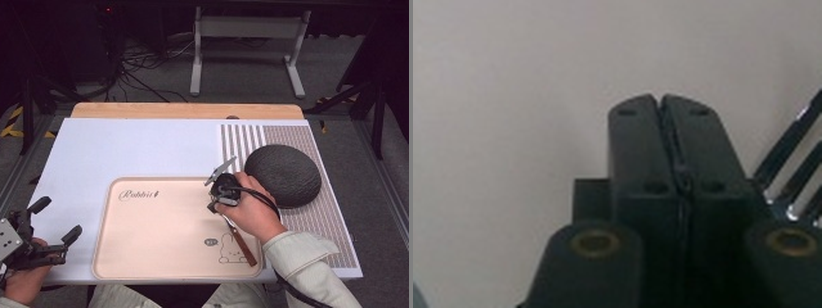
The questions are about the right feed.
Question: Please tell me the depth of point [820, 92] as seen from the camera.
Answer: 142 millimetres

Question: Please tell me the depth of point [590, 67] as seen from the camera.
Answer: 146 millimetres

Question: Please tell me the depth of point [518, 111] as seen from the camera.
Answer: 145 millimetres

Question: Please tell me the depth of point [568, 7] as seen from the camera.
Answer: 147 millimetres

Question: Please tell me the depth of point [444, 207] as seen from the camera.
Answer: 144 millimetres

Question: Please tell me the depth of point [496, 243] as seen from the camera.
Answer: 143 millimetres

